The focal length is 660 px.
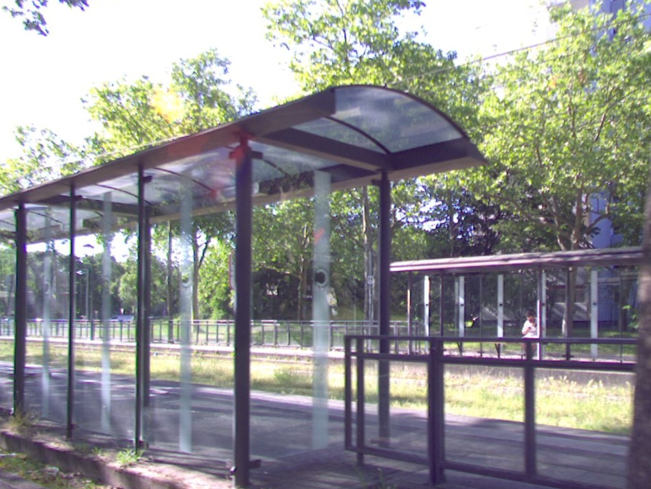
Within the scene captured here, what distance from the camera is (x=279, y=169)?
6631 mm

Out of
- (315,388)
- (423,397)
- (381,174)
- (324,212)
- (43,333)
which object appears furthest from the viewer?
(315,388)

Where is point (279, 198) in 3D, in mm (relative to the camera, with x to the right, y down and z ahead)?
(-461, -458, 7109)

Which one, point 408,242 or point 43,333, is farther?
point 408,242

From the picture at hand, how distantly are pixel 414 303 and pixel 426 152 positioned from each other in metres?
44.4

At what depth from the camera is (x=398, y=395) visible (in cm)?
1117

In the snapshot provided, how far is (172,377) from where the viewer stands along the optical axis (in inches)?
611

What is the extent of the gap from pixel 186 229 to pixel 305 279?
53.9 meters

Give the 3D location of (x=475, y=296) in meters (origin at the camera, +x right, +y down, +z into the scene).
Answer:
(10.00, 3.31, 42.84)

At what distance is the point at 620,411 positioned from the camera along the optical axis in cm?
829

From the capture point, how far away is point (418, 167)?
555 cm

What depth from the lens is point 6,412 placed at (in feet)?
26.8

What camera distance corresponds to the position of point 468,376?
14.3 metres

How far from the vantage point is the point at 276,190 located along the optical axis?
6783 mm

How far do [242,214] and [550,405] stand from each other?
651 centimetres

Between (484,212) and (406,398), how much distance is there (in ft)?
117

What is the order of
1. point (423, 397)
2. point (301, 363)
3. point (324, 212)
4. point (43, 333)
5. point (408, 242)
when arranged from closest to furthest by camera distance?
point (324, 212)
point (43, 333)
point (423, 397)
point (301, 363)
point (408, 242)

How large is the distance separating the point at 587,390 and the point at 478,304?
31.1 meters

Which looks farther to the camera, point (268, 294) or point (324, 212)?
point (268, 294)

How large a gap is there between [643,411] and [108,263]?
23.0ft

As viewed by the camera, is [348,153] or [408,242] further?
[408,242]

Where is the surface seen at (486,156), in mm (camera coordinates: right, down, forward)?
(1296, -684, 5202)

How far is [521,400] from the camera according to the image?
10.0 m
